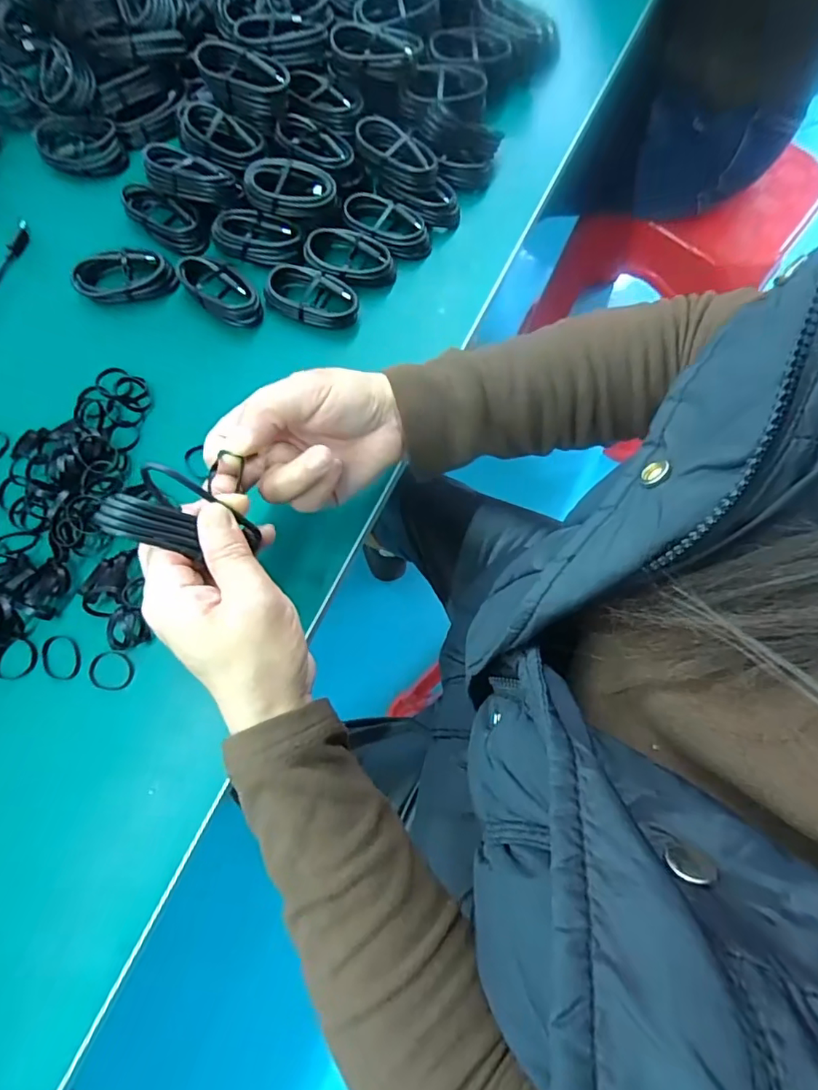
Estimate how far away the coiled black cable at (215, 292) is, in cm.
41.6
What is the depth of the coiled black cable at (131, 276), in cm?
41.8
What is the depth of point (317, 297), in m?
0.40
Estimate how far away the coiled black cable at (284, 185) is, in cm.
41.6
